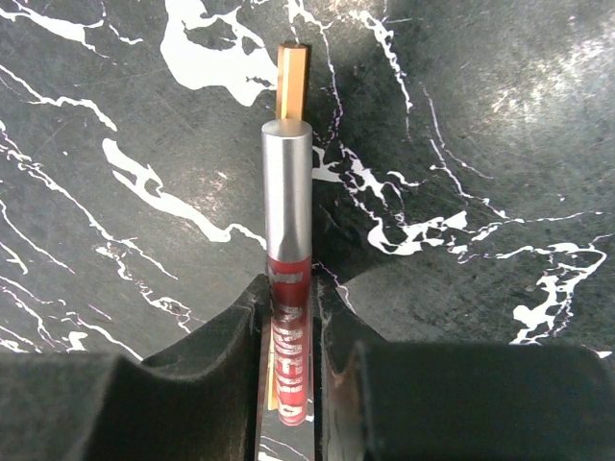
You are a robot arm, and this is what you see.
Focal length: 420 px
| depth at point column 214, row 279 (cm) | 16.2 |
| point column 210, row 258 observed depth (cm) | 15.7 |
| dist point column 210, row 258 to point column 133, row 191 (cm) | 3.6 |
| farther target (point column 74, row 269, point column 133, row 191) | point column 74, row 269 |
| point column 405, row 216 camera distance (cm) | 13.0 |
| distance from point column 74, row 269 to point column 510, row 81 (cm) | 17.5 |
